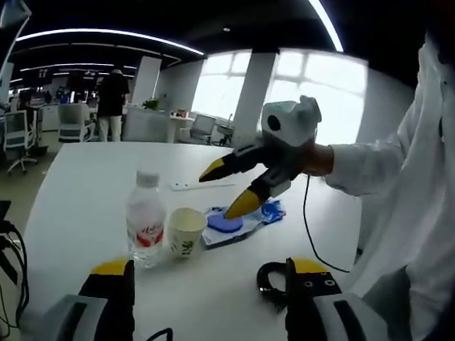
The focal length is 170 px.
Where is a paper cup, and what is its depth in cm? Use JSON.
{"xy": [187, 223], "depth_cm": 30.5}
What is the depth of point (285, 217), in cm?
55.9
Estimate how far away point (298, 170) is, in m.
0.231
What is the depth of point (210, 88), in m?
3.841
